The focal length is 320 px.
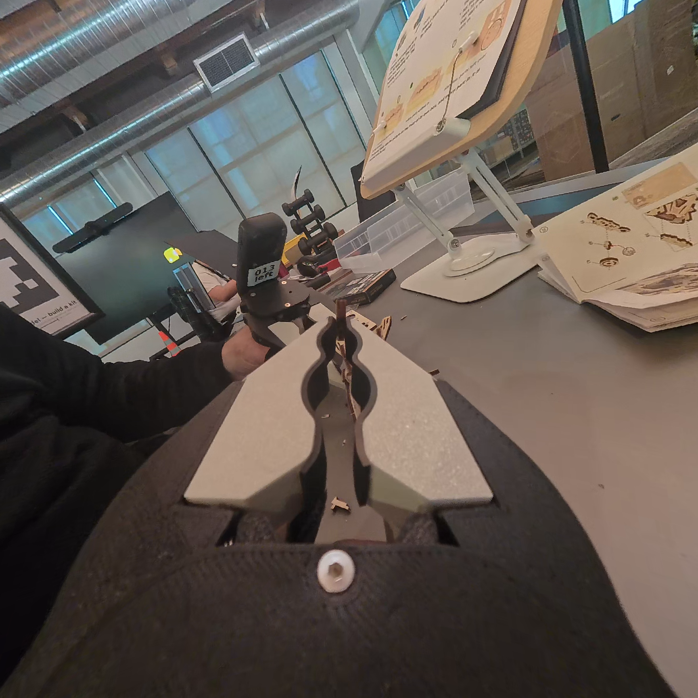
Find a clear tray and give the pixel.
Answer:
(392, 229)

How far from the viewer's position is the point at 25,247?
2.380 ft

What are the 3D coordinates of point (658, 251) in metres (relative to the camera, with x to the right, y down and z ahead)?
(0.240, -0.075, 0.257)

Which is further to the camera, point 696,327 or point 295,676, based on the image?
point 696,327

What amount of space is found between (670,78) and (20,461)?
4413 mm

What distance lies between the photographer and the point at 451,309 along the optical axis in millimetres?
386

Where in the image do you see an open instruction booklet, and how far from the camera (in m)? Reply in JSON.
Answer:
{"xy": [639, 258], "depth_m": 0.261}

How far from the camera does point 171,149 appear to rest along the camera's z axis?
4.526 meters

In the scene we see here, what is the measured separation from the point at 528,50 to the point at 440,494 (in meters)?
0.343

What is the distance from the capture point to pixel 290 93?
474.3 centimetres

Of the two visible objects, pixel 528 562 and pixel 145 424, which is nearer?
pixel 528 562

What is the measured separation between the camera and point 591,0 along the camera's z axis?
354.2cm

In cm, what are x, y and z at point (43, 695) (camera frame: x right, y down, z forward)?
(-3.7, 4.2, 3.7)

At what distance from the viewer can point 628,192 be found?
0.279 metres

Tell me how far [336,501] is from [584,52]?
2.051 meters

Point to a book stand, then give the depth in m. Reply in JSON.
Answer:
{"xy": [454, 73], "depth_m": 0.339}

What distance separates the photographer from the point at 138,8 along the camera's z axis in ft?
7.919

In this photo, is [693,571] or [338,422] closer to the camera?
[693,571]

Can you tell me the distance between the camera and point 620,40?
2540 mm

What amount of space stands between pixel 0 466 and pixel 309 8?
556.9cm
